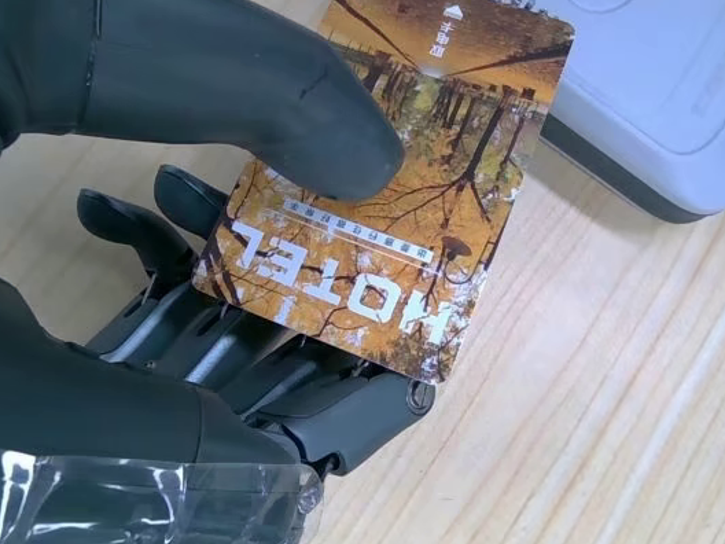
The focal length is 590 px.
**Tell me how far into the scene the point at (33,287) sits, measured from the camera. In inches, please. Number only.**
6.7

**How much distance separates the camera from the point at (80,147) (inches)? Number only.**
6.9

**How much distance separates the camera from the point at (127,272) (inches)? Number only.**
6.8

